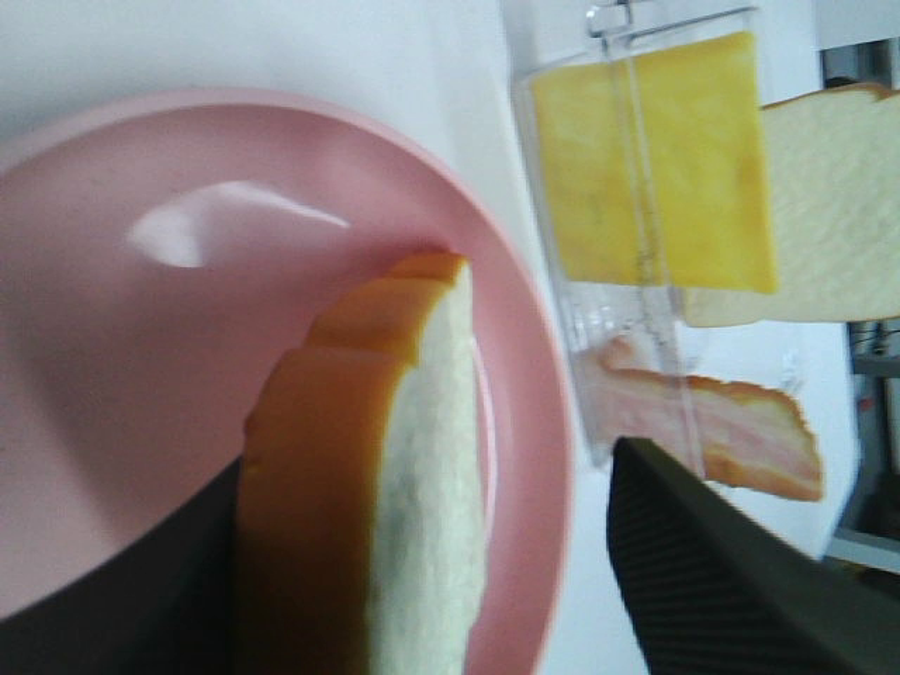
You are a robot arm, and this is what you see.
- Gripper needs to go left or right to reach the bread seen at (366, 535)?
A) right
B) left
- B
